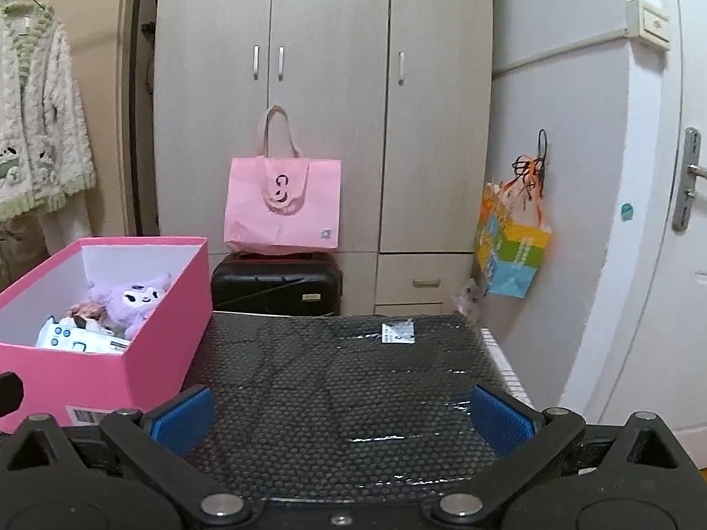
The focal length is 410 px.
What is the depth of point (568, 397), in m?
0.800
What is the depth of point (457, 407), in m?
0.384
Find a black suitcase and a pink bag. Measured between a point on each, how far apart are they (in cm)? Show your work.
Black suitcase: at (296, 284), depth ≈ 106.1 cm
Pink bag: at (281, 204), depth ≈ 107.6 cm
Offset across the image ≈ 22.6 cm
Depth offset = 107.6 - 106.1 = 1.5 cm
Total distance = √(offset across the image² + depth offset²) = √(22.6² + 1.5²) = 22.6 cm
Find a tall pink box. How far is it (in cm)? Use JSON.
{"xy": [68, 382], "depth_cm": 25.4}
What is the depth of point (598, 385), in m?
0.782
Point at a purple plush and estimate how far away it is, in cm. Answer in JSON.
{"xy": [130, 304], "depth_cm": 39.1}
